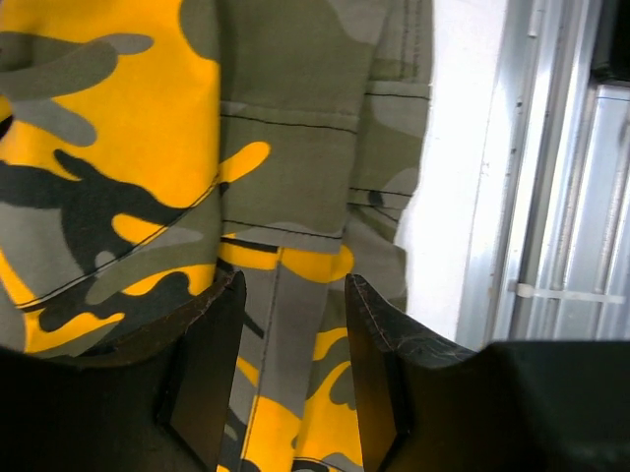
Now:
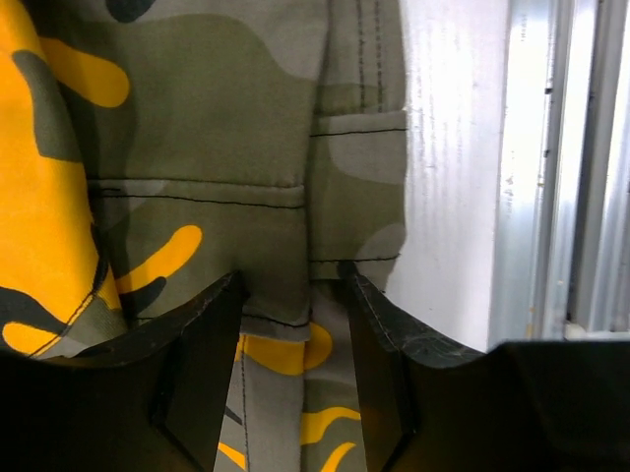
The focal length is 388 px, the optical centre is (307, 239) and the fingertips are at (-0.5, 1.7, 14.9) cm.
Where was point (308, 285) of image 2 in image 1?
[345, 204]
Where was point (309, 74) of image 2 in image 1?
[371, 40]
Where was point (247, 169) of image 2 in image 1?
[315, 101]
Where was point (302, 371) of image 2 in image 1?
[328, 280]
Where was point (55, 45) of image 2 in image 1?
out of view
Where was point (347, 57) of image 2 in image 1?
[394, 40]
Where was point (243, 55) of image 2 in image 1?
[319, 22]
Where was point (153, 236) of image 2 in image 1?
[226, 147]
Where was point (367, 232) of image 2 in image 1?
[393, 171]
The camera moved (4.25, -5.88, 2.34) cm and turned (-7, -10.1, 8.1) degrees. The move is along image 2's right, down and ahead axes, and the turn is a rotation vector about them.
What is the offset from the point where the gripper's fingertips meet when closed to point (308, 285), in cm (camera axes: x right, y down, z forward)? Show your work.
In image 1: (345, 204)
Lens distortion: small
With the camera's turn undone = (345, 204) rotated by (7, 10.1, -8.1) degrees = (408, 143)
Disparity in y = 143 - 285 = -142 px
Pixels from centre = 143 - 239 = -96 px
Depth = (focal length * move down - pixels from centre * move ahead) / disparity = (388 * (-5.88) - (-96) * 2.34) / (-142) = (-2281.44 - (-224.64)) / (-142) = -2056.8 / (-142) = 14.5 cm
Right of the camera = (x - centre x) * depth / focal length = (308 - 307) * 14.5 / 388 = 0.0 cm
Down from the camera = (y - centre y) * depth / focal length = (285 - 239) * 14.5 / 388 = 1.7 cm
From the fingertips = (right, down, depth) - fingertips = (0.0, 1.7, 14.5) - (-0.5, 1.7, 14.9) = (0.5, 0.0, -0.4) cm
Is that point where the fingertips would close? yes
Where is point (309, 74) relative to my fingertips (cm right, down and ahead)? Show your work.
In image 1: (371, 40)
Lens distortion: small
With the camera's turn undone = (371, 40) rotated by (7, 10.1, -8.1) degrees = (416, -48)
Disparity in y = -48 - 74 = -122 px
Pixels from centre = -48 - 239 = -287 px
Depth = (focal length * move down - pixels from centre * move ahead) / disparity = (388 * (-5.88) - (-287) * 2.34) / (-122) = (-2281.44 - (-671.58)) / (-122) = -1609.86 / (-122) = 13.2 cm
Right of the camera = (x - centre x) * depth / focal length = (309 - 307) * 13.2 / 388 = 0.1 cm
Down from the camera = (y - centre y) * depth / focal length = (74 - 239) * 13.2 / 388 = -5.6 cm
From the fingertips = (right, down, depth) - fingertips = (0.1, -5.6, 13.2) - (-0.5, 1.7, 14.9) = (0.6, -7.3, -1.7) cm
Is that point where the fingertips would close? no
